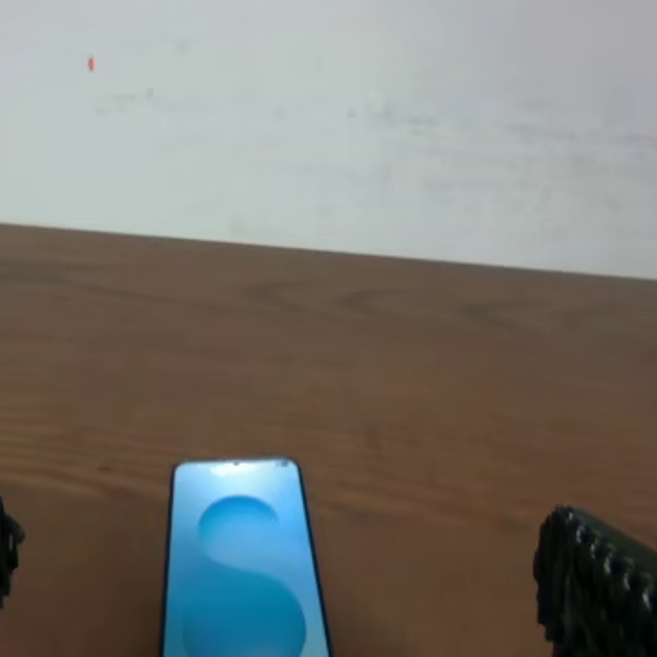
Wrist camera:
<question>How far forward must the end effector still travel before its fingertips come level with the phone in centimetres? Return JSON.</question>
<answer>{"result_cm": 12.6}</answer>
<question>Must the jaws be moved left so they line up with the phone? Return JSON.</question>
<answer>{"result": true}</answer>
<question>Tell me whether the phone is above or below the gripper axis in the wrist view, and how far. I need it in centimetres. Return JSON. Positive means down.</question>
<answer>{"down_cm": 16.3}</answer>
